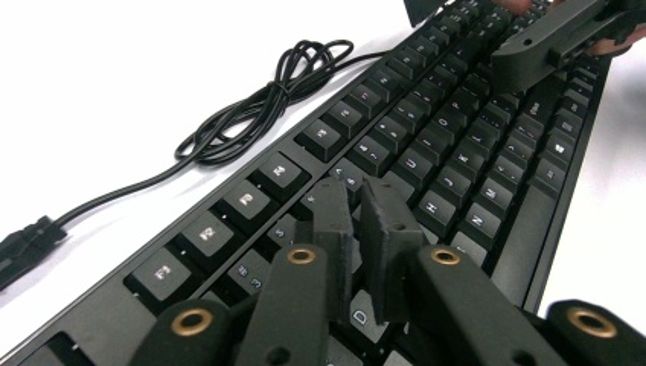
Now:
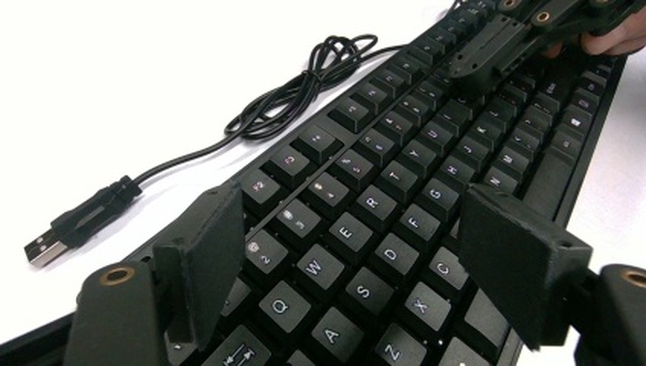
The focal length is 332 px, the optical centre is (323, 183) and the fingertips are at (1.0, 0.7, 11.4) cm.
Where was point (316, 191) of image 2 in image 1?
[276, 238]
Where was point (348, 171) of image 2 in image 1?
[314, 212]
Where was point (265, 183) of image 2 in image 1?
[216, 230]
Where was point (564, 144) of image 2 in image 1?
[548, 174]
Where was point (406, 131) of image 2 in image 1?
[381, 161]
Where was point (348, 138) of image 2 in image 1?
[316, 168]
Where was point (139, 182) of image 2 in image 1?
[63, 223]
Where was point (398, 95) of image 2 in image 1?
[374, 116]
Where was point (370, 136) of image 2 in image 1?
[342, 167]
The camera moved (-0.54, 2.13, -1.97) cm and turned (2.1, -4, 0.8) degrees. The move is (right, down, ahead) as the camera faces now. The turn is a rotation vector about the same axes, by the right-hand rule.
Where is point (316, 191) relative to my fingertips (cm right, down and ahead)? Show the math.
Match in image 1: (276, 238)
Lens distortion: small
Corrected for the turn = (276, 238) rotated by (-2.1, 4, -0.8) degrees = (300, 251)
Disparity in y = 251 − 191 = 60 px
Pixels from centre = 251 − 183 = 68 px
Depth = (focal length × move down − pixels from centre × move ahead) / disparity = (332 × 2.13 − 68 × (-1.97)) / 60 = (707.16 − (-133.96)) / 60 = 841.12 / 60 = 14.0 cm
Right of the camera = (x − centre x) × depth / focal length = (316 − 323) × 14.0 / 332 = -0.3 cm
Down from the camera = (y − centre y) × depth / focal length = (191 − 183) × 14.0 / 332 = 0.3 cm
From the fingertips = (right, down, depth) − fingertips = (-0.3, 0.3, 14.0) − (1.0, 0.7, 11.4) = (-1.3, -0.4, 2.6) cm
Is that point where the fingertips would close? no
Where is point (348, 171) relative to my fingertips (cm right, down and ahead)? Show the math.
Match in image 1: (314, 212)
Lens distortion: small
Corrected for the turn = (314, 212) rotated by (-2.1, 4, -0.8) degrees = (338, 224)
Disparity in y = 224 − 171 = 53 px
Pixels from centre = 224 − 183 = 41 px
Depth = (focal length × move down − pixels from centre × move ahead) / disparity = (332 × 2.13 − 41 × (-1.97)) / 53 = (707.16 − (-80.77)) / 53 = 787.93 / 53 = 14.9 cm
Right of the camera = (x − centre x) × depth / focal length = (348 − 323) × 14.9 / 332 = 1.1 cm
Down from the camera = (y − centre y) × depth / focal length = (171 − 183) × 14.9 / 332 = -0.5 cm
From the fingertips = (right, down, depth) − fingertips = (1.1, -0.5, 14.9) − (1.0, 0.7, 11.4) = (0.1, -1.2, 3.5) cm
Is that point where the fingertips would close? no
